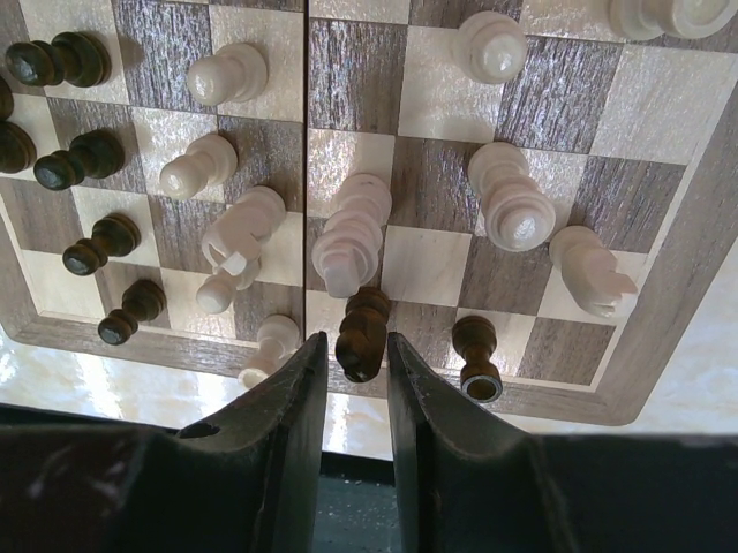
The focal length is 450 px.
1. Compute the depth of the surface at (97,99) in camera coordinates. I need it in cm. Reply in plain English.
Relative to the camera, the surface at (97,99) sits at a depth of 14.7 centimetres.
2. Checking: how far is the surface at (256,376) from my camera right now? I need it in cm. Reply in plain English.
The surface at (256,376) is at a depth of 16.1 centimetres.
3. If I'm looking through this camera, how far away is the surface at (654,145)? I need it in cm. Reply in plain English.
In this image, the depth of the surface at (654,145) is roughly 13.5 centimetres.
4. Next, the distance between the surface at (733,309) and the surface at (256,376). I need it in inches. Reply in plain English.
The straight-line distance between the surface at (733,309) and the surface at (256,376) is 7.7 inches.
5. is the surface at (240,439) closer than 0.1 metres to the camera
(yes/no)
yes
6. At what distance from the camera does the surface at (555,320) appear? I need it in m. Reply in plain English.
Measured from the camera, the surface at (555,320) is 0.170 metres away.
